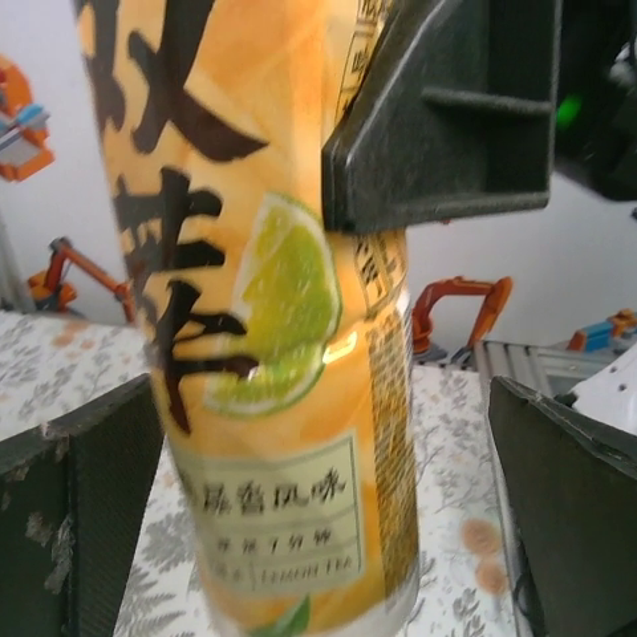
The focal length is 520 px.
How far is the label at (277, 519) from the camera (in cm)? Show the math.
Real size ≈ 3.3 cm
Edges: (200, 531), (362, 507)
Size in pixels = sqrt((362 - 200)^2 + (531 - 507)^2) = 164 px
Depth = focal length * real size / size in pixels = 520 * 3.3 / 164 = 10.5 cm
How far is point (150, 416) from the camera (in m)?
0.128
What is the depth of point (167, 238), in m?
0.077
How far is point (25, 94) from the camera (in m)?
0.661
